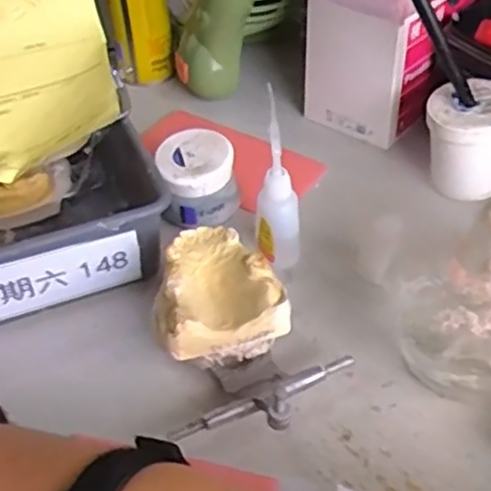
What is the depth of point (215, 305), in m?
0.352
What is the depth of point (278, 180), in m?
0.391
